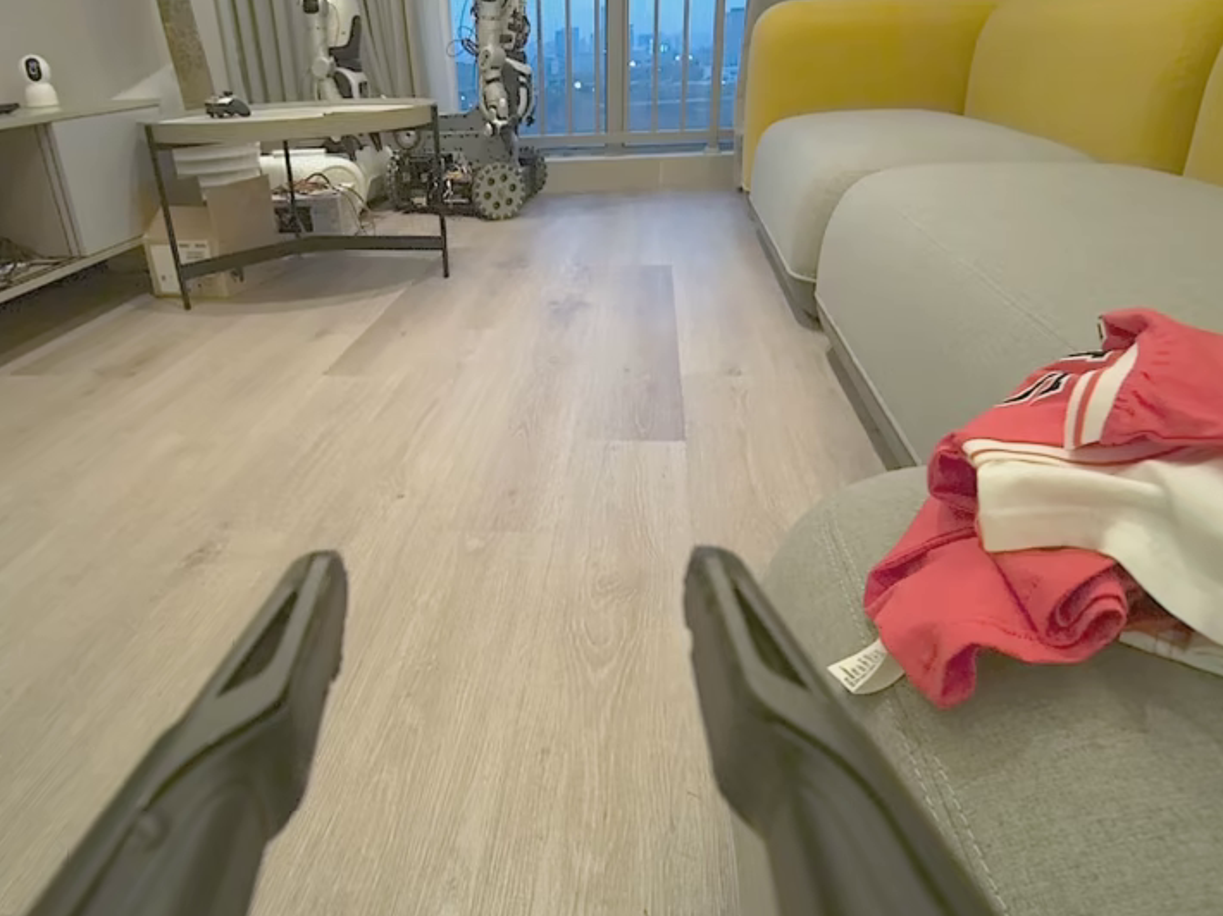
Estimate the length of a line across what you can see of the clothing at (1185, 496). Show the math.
Actual size ≈ 14.4 cm
Endpoints: (1185, 324), (1185, 655)
Size in the image = 655 - 324 = 331 px
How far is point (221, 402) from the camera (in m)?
1.709
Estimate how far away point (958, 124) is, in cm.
199.9
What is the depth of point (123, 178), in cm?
230.3
